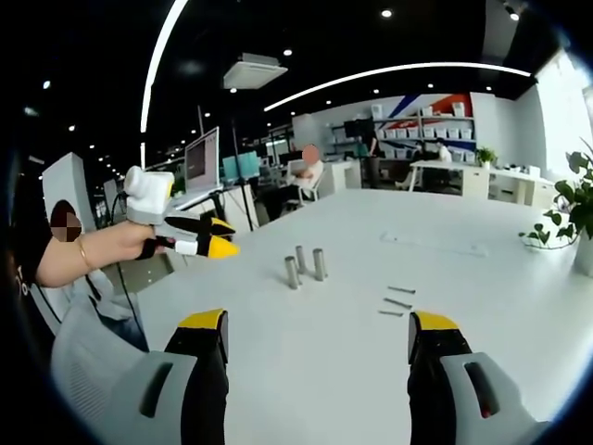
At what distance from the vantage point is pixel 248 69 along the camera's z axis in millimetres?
2181

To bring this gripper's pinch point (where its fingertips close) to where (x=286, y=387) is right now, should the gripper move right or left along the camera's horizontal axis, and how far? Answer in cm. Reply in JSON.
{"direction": "left", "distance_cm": 3.1}

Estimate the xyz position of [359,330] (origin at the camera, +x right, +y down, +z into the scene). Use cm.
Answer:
(7.2, 15.0, 25.1)

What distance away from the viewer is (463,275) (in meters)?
0.30

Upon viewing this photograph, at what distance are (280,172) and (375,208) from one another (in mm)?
3712

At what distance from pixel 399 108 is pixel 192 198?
18.357 ft

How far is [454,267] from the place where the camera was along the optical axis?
0.33 meters

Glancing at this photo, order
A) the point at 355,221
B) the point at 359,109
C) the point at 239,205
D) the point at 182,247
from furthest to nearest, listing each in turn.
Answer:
1. the point at 359,109
2. the point at 239,205
3. the point at 355,221
4. the point at 182,247

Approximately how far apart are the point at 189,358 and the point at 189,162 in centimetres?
96.6

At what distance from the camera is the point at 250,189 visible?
2216 millimetres

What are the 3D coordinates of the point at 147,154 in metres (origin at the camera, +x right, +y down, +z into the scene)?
(-4.182, -1.876, 3.542)

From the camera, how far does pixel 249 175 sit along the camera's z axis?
6.169ft

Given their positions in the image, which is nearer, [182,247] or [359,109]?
[182,247]

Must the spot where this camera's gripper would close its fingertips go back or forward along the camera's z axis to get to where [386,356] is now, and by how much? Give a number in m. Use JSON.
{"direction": "forward", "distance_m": 0.073}

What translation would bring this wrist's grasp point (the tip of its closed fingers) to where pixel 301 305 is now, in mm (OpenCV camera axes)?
(-17, 74, 195)

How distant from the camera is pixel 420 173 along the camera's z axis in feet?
10.45

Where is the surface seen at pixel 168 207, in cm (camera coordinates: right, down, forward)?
(-20.9, -2.9, 23.6)

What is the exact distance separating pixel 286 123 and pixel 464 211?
6.29 metres

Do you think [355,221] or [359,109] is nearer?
[355,221]

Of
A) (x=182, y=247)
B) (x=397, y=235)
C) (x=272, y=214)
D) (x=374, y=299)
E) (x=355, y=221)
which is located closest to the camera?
(x=182, y=247)

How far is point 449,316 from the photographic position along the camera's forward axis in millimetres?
224

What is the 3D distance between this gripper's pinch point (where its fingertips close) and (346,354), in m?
0.15

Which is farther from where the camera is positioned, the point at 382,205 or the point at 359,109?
the point at 359,109

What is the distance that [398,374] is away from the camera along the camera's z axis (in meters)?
0.17

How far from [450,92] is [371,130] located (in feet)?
9.47

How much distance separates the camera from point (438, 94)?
3403 mm

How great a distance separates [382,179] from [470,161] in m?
2.42
